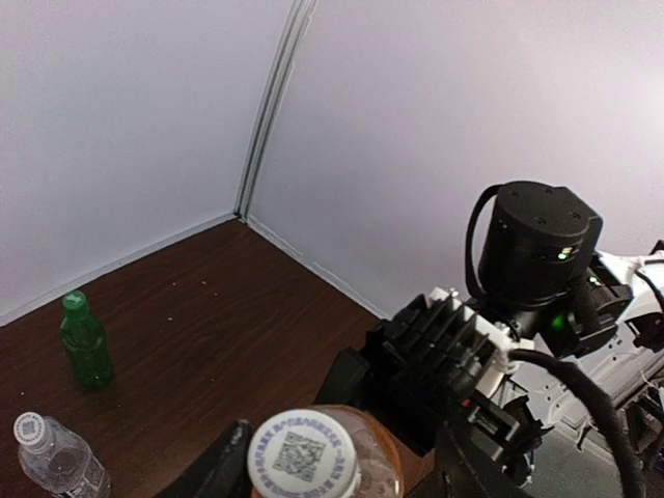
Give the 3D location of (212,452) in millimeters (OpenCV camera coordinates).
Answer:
(-32, 48, 74)

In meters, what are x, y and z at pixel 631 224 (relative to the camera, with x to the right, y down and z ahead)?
(0.511, -0.062, 0.468)

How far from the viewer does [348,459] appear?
0.260ft

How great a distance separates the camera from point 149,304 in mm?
542

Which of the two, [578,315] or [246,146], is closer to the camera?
[578,315]

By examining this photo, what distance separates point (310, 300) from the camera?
0.704 m

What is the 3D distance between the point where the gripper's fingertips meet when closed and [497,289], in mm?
136

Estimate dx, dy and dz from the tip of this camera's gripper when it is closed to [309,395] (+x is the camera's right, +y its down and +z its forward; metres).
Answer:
(-0.051, 0.163, 0.432)

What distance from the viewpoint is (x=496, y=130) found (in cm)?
54.1

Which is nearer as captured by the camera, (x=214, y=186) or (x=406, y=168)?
(x=406, y=168)

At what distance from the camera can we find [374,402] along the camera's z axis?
19.2 centimetres

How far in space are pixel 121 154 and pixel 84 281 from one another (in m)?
0.238

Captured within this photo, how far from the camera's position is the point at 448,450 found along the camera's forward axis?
0.088 m

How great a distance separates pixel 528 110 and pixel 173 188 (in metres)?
0.679

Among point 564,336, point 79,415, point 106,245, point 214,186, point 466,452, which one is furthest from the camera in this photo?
point 214,186

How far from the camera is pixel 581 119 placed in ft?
1.503

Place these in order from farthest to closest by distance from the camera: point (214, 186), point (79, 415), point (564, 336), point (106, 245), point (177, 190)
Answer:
point (214, 186) > point (177, 190) > point (106, 245) > point (79, 415) > point (564, 336)

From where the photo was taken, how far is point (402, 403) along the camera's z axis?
168 millimetres

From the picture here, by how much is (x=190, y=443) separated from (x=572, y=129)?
75.5 cm

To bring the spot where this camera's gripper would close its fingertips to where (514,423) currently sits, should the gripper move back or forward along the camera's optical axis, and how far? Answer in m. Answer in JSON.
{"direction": "forward", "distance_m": 0.055}

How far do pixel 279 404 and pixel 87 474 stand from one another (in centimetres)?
30.7

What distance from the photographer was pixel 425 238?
683 millimetres

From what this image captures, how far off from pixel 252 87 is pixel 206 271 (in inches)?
15.62

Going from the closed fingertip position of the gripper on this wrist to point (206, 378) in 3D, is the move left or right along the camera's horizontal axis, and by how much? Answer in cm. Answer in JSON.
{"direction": "left", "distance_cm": 20.4}

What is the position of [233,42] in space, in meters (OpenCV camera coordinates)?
(-0.201, -0.406, 0.545)

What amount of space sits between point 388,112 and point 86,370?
659mm

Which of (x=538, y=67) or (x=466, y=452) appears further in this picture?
(x=538, y=67)
